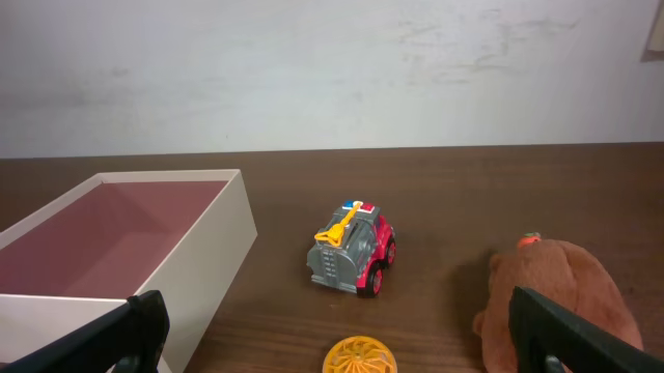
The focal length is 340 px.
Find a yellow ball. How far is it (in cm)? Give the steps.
Pixel: (361, 356)
Endpoints: (327, 354), (392, 354)
Size in pixels = 392 − 327 = 65 px
Real size ≈ 4.7 cm
Distance from the camera = focal length × real size ÷ size in pixels = 340 × 4.7 ÷ 65 = 24.6 cm
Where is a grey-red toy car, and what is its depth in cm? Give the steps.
Pixel: (354, 249)
Endpoints: (341, 289), (365, 203)
Size in pixels = √((365 − 341)² + (289 − 203)²) = 89 px
Real size ≈ 8.3 cm
Distance from the camera = focal length × real size ÷ size in pixels = 340 × 8.3 ÷ 89 = 31.7 cm
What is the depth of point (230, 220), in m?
0.35
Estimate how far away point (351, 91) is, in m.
0.59
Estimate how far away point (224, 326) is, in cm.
30.3
